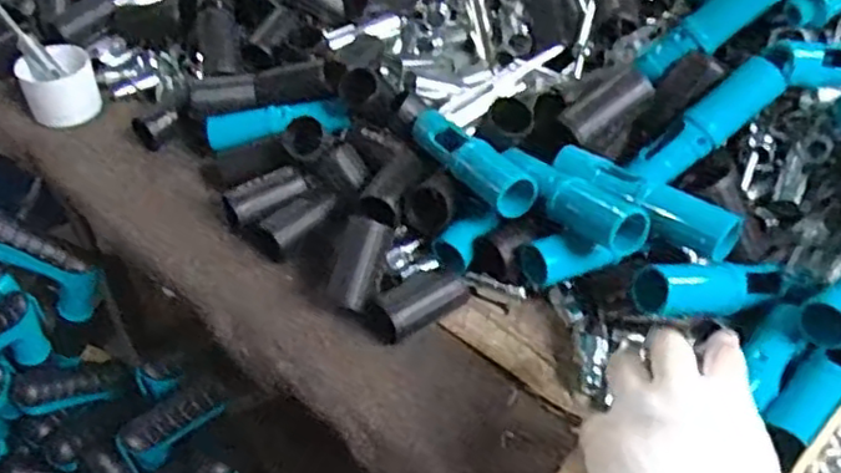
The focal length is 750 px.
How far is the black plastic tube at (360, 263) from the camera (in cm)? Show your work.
Edges: (373, 219), (340, 309)
Actual size ≈ 6.7 cm
Size in the image = √((373 - 340)² + (309 - 219)²) = 96 px
Distance from the camera = focal length × actual size / size in the image = 750 × 6.7 / 96 = 52.3 cm
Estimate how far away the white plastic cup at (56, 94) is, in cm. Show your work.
Edges: (47, 46), (78, 126)
Actual size ≈ 8.0 cm
Size in the image = √((78 - 47)² + (126 - 46)²) = 86 px
Distance from the camera = focal length × actual size / size in the image = 750 × 8.0 / 86 = 69.8 cm
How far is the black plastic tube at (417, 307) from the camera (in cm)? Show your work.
Edges: (369, 329), (462, 276)
Actual size ≈ 7.4 cm
Size in the image = √((462 - 369)² + (329 - 276)²) = 107 px
Distance from the camera = focal length × actual size / size in the image = 750 × 7.4 / 107 = 51.9 cm
